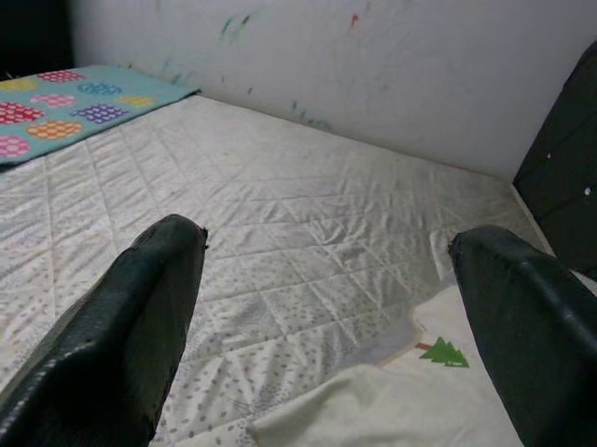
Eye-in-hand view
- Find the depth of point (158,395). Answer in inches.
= 3.0
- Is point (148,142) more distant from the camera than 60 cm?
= Yes
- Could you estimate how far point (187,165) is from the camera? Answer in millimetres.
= 964
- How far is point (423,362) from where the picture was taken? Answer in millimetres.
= 410
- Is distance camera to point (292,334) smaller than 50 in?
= Yes
